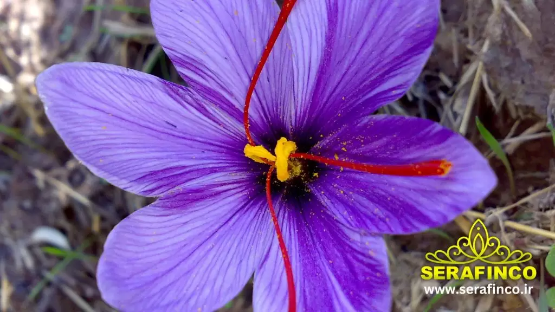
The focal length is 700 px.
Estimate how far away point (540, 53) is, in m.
0.134
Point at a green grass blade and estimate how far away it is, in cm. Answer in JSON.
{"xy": [496, 152], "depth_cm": 13.3}
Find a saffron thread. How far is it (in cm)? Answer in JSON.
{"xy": [385, 168], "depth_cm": 10.5}
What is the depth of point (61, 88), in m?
0.111
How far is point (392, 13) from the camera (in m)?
0.107
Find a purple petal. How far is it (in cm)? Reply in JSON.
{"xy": [140, 128], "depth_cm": 11.4}
